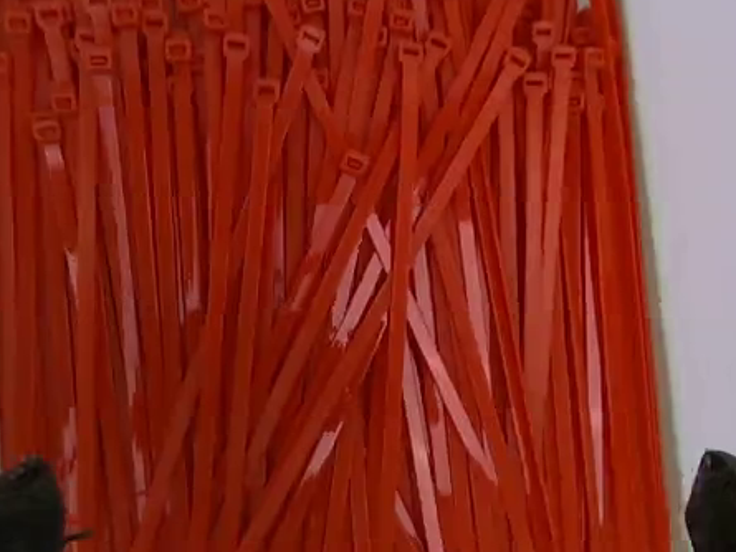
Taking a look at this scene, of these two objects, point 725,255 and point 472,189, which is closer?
point 472,189

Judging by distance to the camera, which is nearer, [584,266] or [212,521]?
[212,521]

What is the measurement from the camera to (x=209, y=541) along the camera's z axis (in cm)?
22.9

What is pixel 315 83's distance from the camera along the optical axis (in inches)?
9.20

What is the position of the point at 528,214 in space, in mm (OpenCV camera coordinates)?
(61, -24, 244)

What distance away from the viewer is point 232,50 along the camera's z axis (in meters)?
0.232

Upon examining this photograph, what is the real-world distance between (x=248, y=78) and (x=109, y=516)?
0.164 metres

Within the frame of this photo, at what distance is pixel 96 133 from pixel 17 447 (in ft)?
0.374

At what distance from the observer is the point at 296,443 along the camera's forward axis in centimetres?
23.1

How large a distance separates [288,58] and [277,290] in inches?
3.39

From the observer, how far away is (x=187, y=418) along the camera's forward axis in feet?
0.753

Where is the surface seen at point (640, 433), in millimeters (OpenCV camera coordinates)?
(108, 62, 254)

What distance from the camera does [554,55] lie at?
24.6 cm

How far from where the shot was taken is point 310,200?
9.24 inches

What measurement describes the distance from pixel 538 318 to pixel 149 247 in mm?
145

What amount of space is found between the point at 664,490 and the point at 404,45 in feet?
0.653

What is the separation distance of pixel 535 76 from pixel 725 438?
16.9cm

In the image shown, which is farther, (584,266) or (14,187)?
(584,266)

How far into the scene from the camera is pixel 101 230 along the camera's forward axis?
9.18 inches

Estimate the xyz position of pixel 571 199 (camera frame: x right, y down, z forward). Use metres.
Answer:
(0.081, -0.031, 0.254)

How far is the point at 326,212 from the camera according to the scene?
0.762 feet
